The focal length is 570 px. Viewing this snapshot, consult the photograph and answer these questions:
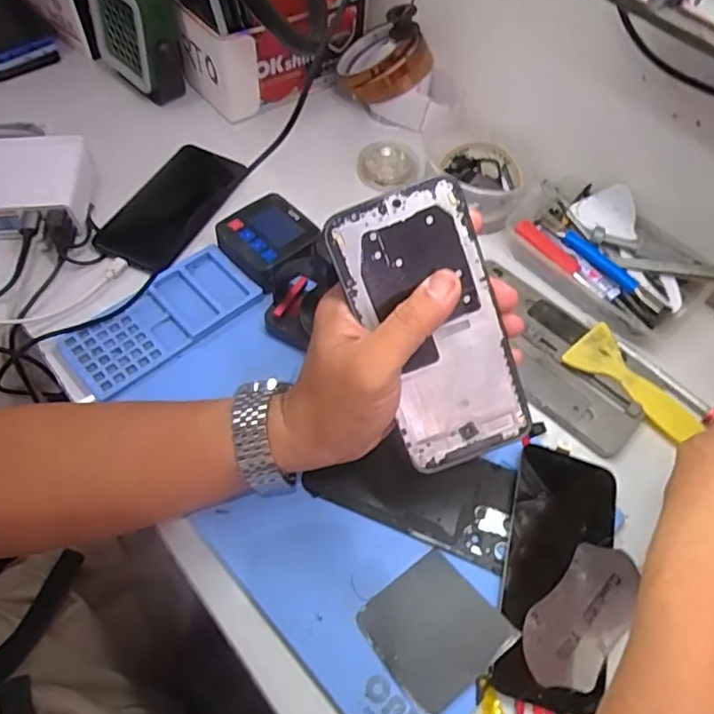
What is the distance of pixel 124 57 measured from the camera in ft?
2.032

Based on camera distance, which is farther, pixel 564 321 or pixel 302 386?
pixel 564 321

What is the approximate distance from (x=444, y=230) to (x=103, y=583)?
1.501 feet

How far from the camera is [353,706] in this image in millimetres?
334

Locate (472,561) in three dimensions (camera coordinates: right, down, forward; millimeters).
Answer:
(75, 133, 376)

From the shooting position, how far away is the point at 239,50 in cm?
54.1

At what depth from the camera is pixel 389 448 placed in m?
0.414

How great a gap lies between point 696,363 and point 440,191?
335mm

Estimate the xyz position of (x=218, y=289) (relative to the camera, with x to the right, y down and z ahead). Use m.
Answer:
(-0.116, -0.056, 0.477)

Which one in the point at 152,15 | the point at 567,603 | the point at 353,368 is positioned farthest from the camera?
the point at 152,15

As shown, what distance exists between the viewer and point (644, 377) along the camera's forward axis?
1.508 feet

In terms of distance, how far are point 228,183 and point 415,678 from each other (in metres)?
0.459

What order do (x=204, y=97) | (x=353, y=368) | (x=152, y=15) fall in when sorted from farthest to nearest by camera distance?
(x=204, y=97)
(x=152, y=15)
(x=353, y=368)

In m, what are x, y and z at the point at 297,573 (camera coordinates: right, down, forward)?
(-0.038, 0.137, 0.366)

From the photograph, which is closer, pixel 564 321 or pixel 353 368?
pixel 353 368

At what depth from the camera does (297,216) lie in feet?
1.621

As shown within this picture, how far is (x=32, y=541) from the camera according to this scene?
1.150 feet

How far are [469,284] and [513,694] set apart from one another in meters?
0.243

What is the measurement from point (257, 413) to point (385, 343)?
95 mm

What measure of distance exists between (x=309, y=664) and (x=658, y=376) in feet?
1.126

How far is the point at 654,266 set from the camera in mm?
497

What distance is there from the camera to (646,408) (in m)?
0.437

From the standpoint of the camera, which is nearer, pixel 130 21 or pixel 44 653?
pixel 44 653
